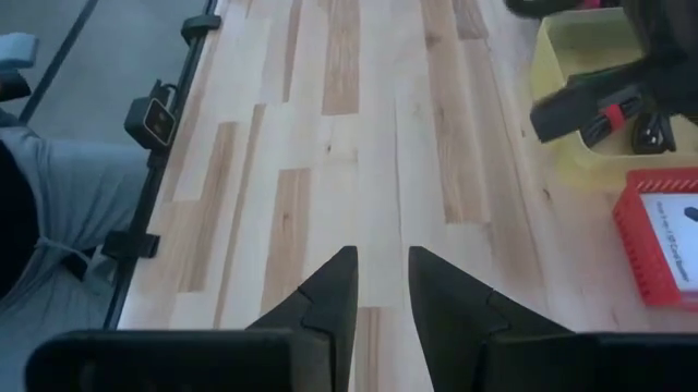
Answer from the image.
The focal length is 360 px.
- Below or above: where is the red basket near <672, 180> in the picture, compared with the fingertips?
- Above.
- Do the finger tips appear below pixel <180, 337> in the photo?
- No.
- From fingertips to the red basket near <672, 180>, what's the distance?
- 317 mm.
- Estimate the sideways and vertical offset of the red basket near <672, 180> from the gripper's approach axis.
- Right by 256 mm, down by 33 mm.
